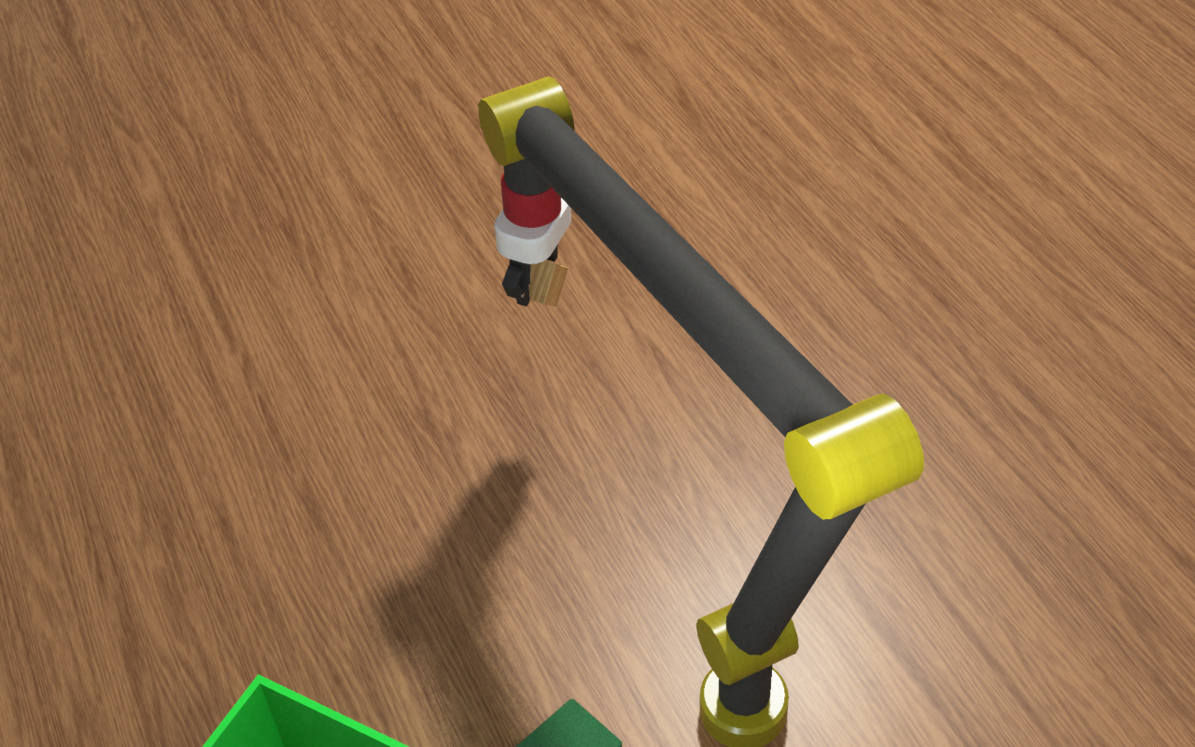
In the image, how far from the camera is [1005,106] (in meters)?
2.08

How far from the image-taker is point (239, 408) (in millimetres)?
1772

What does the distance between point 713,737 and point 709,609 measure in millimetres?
148

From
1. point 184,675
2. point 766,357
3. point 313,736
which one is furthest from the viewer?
point 184,675

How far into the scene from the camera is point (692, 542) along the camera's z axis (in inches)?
63.58

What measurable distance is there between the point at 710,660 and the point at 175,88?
4.138 feet

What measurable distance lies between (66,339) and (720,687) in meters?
0.93

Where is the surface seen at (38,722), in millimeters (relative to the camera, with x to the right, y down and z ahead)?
(-544, 340, 1503)

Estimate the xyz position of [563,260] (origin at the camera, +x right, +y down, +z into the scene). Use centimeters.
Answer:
(-4.2, -14.0, 191.6)

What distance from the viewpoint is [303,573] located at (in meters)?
1.61

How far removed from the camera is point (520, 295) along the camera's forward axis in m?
1.52

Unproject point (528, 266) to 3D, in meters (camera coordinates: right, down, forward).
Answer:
(-0.068, -0.105, 1.520)

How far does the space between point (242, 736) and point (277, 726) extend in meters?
0.06

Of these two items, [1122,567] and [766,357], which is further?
[1122,567]

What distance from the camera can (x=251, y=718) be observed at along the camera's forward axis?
54.70 inches

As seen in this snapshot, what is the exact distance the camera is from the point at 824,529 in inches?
42.59

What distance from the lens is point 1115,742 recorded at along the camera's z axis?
1.44 meters

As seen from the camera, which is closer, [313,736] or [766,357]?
[766,357]

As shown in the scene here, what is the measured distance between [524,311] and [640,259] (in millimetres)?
661

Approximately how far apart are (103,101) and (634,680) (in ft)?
3.98

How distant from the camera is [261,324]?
186.4cm

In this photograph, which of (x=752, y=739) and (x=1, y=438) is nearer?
(x=752, y=739)

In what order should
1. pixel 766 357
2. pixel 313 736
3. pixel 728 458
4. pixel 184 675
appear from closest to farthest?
pixel 766 357
pixel 313 736
pixel 184 675
pixel 728 458
